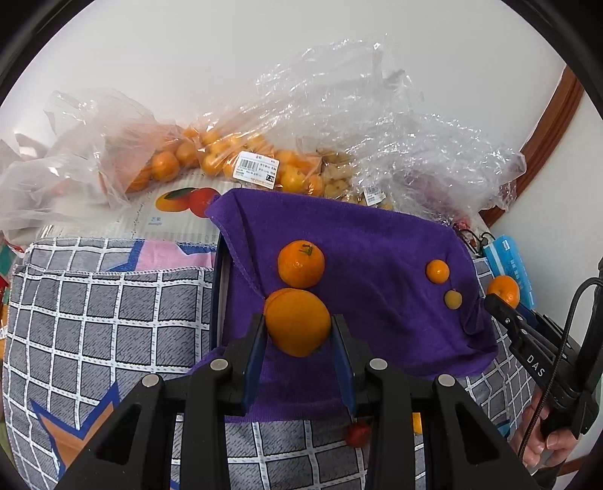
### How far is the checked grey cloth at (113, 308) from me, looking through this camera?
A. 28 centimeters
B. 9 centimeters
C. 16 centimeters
C

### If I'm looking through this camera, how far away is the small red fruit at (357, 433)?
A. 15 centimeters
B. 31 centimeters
A

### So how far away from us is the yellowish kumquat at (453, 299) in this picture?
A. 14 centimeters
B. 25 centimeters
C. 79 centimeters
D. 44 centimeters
B

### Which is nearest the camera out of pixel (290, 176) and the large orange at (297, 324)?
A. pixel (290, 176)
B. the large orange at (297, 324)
B

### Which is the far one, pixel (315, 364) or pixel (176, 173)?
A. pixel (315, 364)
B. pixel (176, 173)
B

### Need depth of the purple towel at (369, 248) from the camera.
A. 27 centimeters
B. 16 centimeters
A

